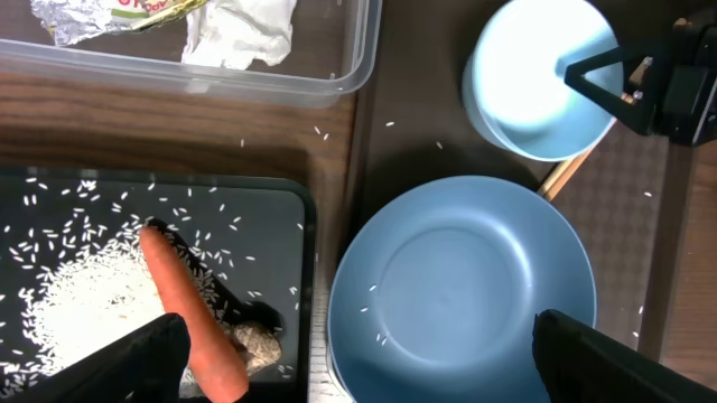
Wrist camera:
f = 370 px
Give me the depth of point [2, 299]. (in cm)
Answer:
26.5
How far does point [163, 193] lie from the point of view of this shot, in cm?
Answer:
27.5
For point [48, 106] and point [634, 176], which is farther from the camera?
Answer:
point [634, 176]
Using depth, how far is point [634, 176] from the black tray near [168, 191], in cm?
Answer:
39.6
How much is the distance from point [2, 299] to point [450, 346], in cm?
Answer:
34.6
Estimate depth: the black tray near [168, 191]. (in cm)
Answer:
27.6
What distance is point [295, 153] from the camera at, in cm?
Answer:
28.9
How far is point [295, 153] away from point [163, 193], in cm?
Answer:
10.4
